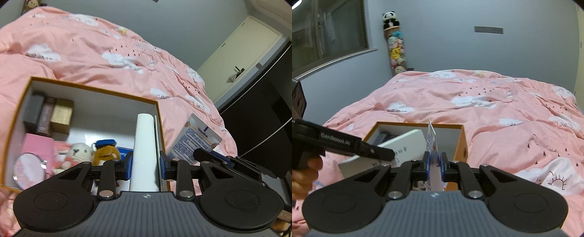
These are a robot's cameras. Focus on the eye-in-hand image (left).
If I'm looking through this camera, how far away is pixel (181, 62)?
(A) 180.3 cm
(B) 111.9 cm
B
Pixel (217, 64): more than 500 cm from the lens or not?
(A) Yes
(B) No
B
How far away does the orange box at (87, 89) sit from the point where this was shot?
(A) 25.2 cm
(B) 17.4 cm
A
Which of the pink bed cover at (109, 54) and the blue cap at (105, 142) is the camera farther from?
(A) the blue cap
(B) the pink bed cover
B
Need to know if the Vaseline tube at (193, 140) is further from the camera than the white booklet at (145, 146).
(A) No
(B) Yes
B
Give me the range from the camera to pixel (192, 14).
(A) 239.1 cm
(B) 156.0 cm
B
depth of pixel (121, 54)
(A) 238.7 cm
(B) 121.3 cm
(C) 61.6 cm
C
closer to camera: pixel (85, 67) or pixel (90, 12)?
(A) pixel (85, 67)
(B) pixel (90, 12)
A
